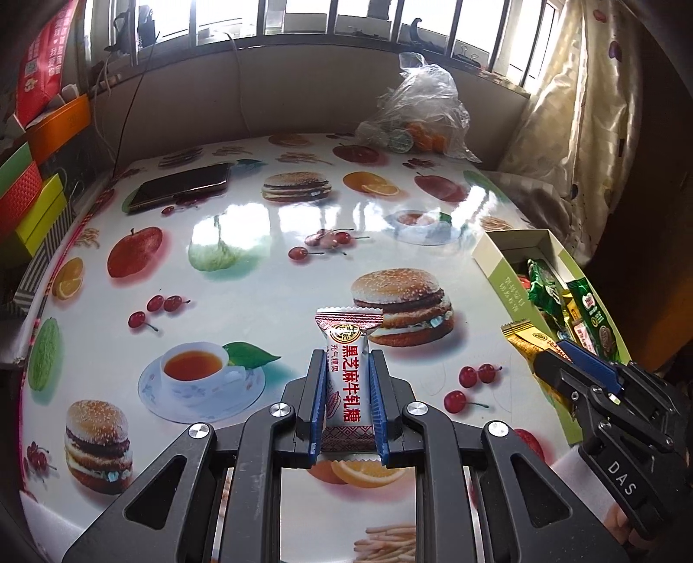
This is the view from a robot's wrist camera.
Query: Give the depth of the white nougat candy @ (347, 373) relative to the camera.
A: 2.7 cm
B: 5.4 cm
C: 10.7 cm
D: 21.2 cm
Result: C
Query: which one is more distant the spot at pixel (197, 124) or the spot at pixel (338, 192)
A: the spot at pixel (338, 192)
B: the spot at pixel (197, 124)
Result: B
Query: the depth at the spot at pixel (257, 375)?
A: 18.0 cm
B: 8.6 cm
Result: A
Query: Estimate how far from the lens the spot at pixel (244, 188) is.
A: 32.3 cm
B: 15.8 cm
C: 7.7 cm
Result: A
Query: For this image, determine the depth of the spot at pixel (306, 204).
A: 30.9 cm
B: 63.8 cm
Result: A
